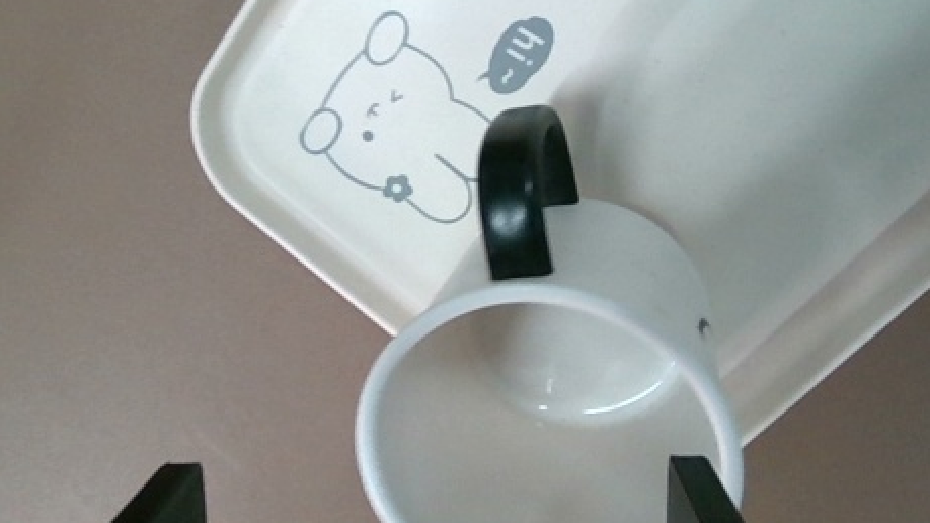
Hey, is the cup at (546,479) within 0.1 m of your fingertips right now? yes
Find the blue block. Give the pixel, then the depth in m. not visible
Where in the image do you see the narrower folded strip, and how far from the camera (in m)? no narrower folded strip in this image
